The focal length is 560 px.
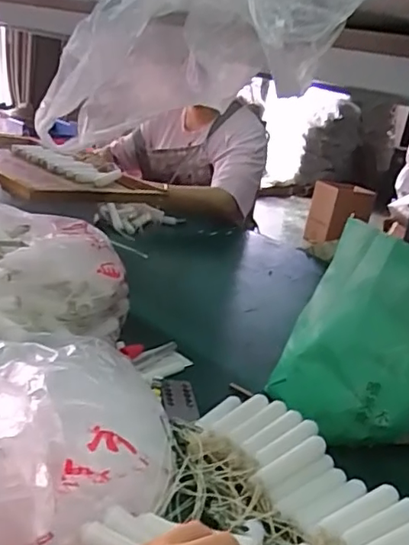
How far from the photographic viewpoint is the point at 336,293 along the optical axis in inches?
25.06

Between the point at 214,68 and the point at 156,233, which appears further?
the point at 156,233

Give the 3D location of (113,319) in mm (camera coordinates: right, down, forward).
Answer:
(-121, 63, 759)

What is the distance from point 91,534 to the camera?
1.361 feet

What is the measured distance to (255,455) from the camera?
522 mm

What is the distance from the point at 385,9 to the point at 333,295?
323mm

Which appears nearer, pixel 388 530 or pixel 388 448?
pixel 388 530

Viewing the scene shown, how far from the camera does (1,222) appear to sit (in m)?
0.75

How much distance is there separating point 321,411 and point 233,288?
20.31 inches

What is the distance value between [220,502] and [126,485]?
8.8cm

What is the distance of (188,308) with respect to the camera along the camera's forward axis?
989 mm

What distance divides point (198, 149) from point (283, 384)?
976mm

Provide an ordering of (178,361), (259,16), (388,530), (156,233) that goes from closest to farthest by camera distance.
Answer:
(259,16) → (388,530) → (178,361) → (156,233)

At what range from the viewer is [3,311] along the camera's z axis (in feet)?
2.14

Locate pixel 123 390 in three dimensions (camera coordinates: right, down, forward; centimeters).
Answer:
(-7.6, 11.2, 54.3)

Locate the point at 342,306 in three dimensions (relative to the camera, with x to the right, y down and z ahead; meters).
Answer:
(0.152, 0.038, 0.617)

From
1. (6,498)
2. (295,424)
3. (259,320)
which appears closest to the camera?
(6,498)

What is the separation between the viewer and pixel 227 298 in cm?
105.9

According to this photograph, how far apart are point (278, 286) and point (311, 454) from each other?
558 millimetres

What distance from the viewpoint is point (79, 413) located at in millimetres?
466

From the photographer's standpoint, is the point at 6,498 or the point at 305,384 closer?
the point at 6,498

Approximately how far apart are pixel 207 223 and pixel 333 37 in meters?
1.03

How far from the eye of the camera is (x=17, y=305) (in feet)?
2.15
